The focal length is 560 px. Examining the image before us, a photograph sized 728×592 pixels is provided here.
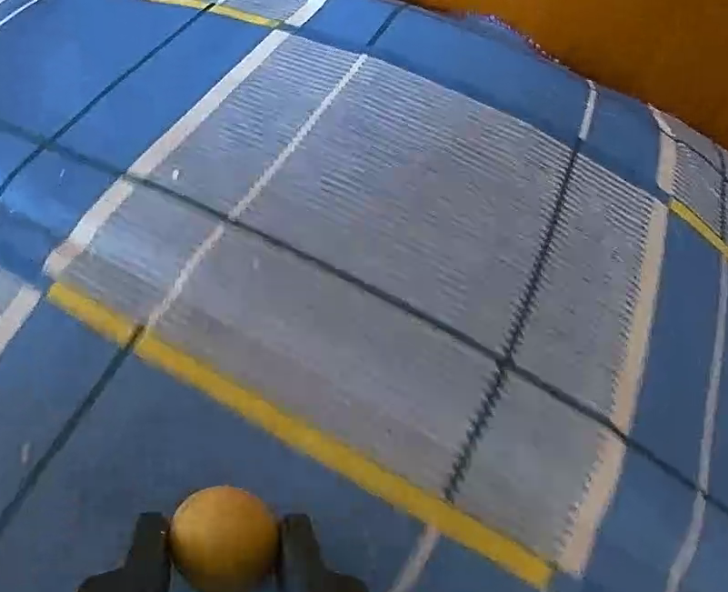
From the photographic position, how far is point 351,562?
12.5cm

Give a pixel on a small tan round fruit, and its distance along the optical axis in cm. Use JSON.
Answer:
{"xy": [223, 539], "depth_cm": 9.9}

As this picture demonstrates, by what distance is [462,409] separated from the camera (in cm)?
15.0

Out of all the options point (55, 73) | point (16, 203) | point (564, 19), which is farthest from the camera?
point (564, 19)

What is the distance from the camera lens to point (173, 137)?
186 mm

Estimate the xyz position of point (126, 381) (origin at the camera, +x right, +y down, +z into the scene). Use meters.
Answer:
(-0.063, 0.022, 0.138)

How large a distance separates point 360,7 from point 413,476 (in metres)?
0.212

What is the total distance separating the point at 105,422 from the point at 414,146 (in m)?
0.140

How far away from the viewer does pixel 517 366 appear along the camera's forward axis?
6.27 inches

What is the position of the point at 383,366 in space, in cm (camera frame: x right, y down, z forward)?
(0.5, 1.9, 15.3)

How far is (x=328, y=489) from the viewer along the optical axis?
0.133m

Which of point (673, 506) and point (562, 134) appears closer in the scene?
point (673, 506)

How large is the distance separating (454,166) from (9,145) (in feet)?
0.539

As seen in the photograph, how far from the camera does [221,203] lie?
0.569ft

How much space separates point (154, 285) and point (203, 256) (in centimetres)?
1.7

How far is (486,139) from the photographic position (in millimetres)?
207

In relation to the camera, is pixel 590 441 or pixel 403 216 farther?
pixel 403 216

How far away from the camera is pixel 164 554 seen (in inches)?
3.55
